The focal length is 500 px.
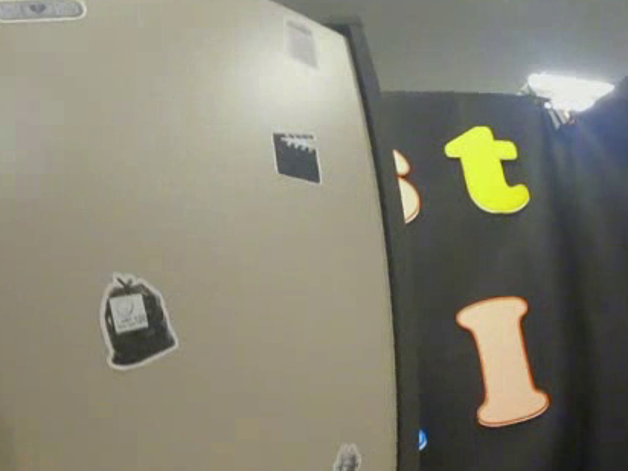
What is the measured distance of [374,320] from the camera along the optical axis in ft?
1.224

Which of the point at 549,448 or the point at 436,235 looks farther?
the point at 436,235

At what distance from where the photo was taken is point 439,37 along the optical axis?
1868mm

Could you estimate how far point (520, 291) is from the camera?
3.257 ft

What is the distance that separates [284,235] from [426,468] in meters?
0.701

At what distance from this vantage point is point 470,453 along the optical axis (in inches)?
31.61

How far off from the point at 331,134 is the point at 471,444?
2.401 ft

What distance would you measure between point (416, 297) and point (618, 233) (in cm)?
51.7

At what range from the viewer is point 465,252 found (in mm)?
1046

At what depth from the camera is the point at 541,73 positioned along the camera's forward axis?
1986 millimetres

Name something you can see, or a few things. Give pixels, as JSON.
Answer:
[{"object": "tall pale grey cabinet door", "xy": [133, 346]}]

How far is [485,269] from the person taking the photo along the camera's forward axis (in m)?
1.022

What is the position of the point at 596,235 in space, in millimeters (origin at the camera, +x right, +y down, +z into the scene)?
(678, -24, 1018)

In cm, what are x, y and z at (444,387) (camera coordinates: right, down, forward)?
(26.1, 31.8, 87.0)

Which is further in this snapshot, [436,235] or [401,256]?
[436,235]

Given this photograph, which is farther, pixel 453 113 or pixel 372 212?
pixel 453 113

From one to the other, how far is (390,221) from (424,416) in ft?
1.935

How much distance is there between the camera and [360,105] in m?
0.451
